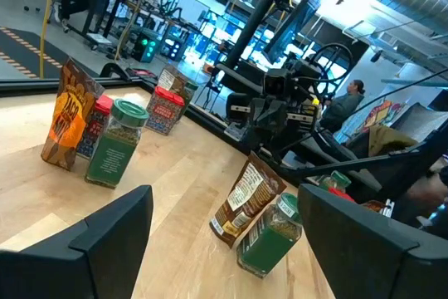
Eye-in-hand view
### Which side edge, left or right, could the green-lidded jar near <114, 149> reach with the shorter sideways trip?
left

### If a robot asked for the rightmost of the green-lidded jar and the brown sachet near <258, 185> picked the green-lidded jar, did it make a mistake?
yes

